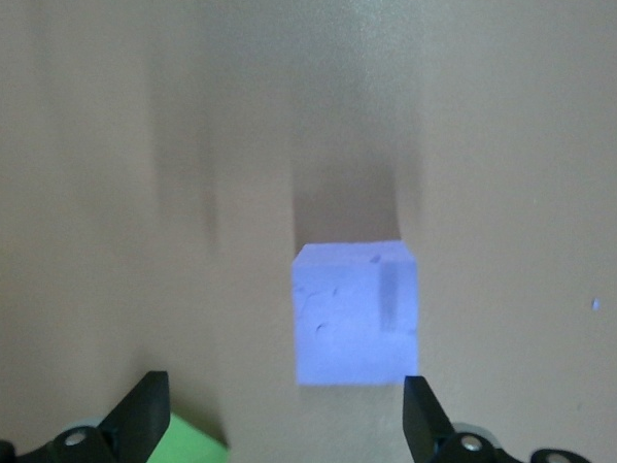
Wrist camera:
- Would a 0.01 m advance of the TCP along its approach vector fall short of the purple-blue block at (355, 291)? (yes/no)
- Yes.
- how far is the purple-blue block at (355, 291) off the gripper centerline, left or right, in m?
- Right: 0.03 m.
